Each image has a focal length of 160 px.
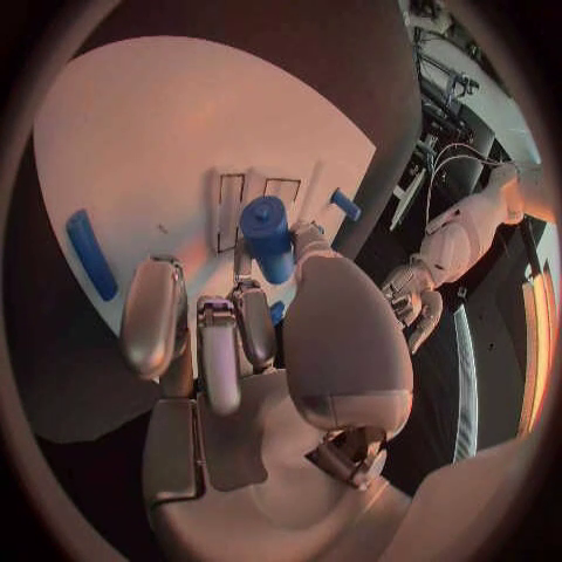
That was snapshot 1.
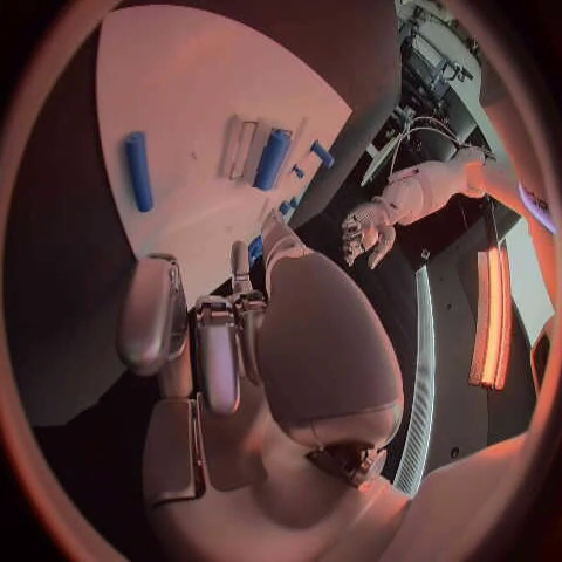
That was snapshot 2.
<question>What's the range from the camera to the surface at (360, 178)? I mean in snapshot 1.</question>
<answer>9.6in</answer>
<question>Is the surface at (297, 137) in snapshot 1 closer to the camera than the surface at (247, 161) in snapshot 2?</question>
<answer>Yep</answer>
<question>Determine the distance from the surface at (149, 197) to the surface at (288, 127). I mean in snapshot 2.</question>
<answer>7.0in</answer>
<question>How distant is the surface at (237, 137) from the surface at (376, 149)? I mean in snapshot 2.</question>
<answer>65.1in</answer>
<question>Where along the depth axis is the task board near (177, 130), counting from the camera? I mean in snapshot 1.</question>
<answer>2.5in</answer>
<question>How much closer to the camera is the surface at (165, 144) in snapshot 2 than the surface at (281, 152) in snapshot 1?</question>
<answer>1.4in</answer>
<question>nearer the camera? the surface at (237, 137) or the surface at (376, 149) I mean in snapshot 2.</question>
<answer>The surface at (237, 137)</answer>
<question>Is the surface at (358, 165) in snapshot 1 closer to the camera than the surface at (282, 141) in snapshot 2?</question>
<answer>Nope</answer>
